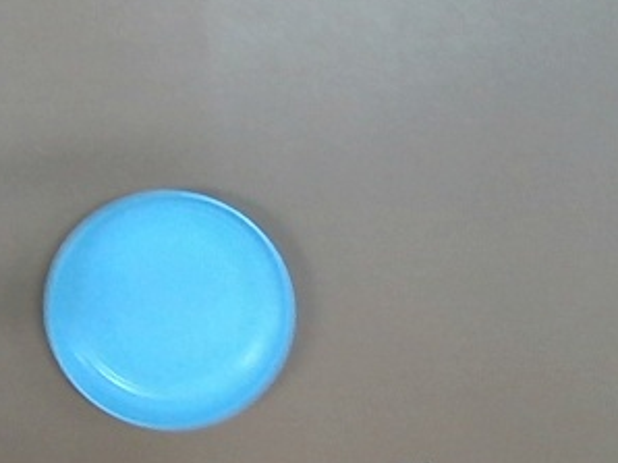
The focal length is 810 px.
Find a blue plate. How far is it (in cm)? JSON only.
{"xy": [169, 289], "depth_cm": 65.9}
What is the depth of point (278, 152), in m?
0.648
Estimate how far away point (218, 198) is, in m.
0.654
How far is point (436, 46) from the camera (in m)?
0.636
